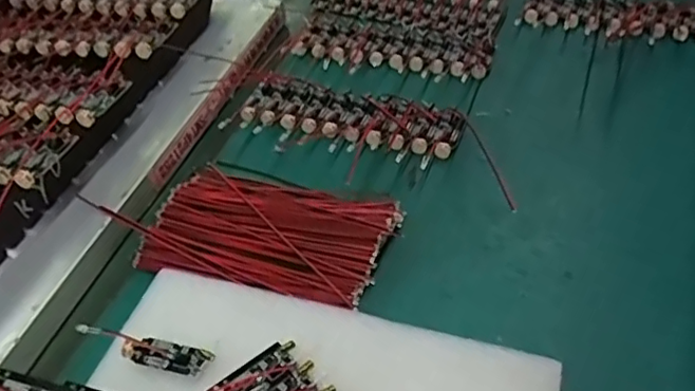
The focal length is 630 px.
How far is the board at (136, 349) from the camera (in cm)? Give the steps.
Endpoints: (74, 327), (214, 359)
Real size ~ 7.1 cm
Apparent size = sqrt((214 - 74)**2 + (359 - 327)**2) = 144 px
Depth = focal length * real size / apparent size = 630 * 7.1 / 144 = 31.1 cm
